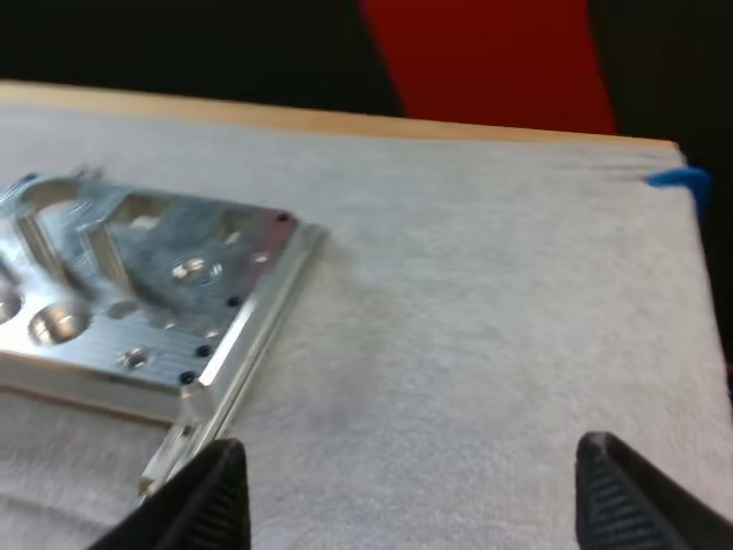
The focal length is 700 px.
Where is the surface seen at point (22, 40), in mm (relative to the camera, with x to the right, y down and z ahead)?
(-563, -391, 1120)

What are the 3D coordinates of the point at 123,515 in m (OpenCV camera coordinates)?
(-0.149, 0.136, 0.417)

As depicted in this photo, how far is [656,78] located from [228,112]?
573mm

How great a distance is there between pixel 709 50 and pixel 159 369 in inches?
31.92

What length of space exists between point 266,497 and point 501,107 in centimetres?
75.9

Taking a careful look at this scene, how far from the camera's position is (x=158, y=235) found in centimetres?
51.7

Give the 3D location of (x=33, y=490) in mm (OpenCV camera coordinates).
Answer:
(-208, 125, 429)

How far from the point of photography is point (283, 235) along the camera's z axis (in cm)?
51.6

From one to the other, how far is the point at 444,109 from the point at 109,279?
68.4 centimetres

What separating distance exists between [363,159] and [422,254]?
15.1cm

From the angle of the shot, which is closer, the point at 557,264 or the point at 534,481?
the point at 534,481

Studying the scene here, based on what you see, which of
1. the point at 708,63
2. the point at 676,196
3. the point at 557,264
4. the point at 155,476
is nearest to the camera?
the point at 155,476

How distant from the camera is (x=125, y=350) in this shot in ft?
1.433

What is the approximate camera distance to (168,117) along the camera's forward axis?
2.465 feet

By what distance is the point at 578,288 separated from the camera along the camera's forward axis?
21.66 inches

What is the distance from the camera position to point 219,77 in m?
1.089

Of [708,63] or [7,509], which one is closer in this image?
[7,509]

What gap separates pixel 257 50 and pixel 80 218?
596 millimetres

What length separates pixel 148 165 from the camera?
682 mm

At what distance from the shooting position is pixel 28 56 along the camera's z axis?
3.740ft

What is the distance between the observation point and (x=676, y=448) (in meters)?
0.447

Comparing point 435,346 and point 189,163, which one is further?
point 189,163

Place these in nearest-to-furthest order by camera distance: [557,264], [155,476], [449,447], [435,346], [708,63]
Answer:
[155,476]
[449,447]
[435,346]
[557,264]
[708,63]
